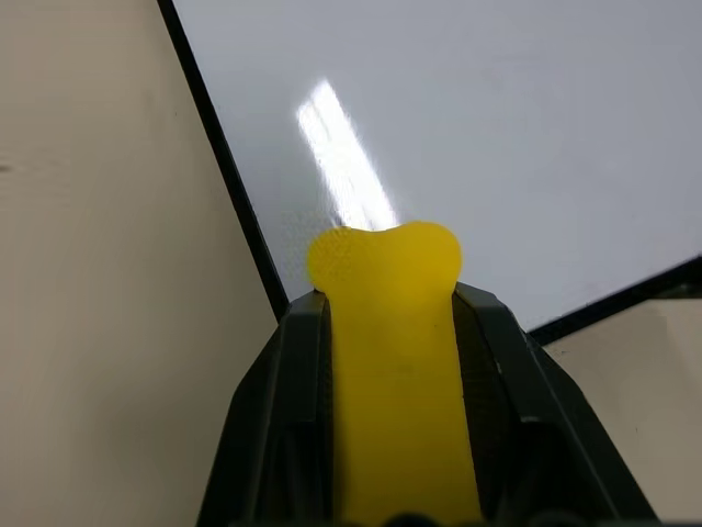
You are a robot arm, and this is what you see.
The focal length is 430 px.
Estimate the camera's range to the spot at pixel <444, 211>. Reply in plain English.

The spot at pixel <444, 211> sits 12.3 cm from the camera.

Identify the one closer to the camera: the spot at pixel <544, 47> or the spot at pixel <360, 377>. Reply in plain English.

Comparing how far the spot at pixel <544, 47> and the spot at pixel <360, 377> are from the camera, the nearer is the spot at pixel <360, 377>.

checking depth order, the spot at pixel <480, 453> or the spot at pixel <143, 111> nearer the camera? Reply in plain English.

Of the two, the spot at pixel <480, 453> and the spot at pixel <143, 111>, the one nearest the camera is the spot at pixel <480, 453>.

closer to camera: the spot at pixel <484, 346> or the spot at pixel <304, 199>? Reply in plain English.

The spot at pixel <484, 346> and the spot at pixel <304, 199> differ in depth, and the closer of them is the spot at pixel <484, 346>.

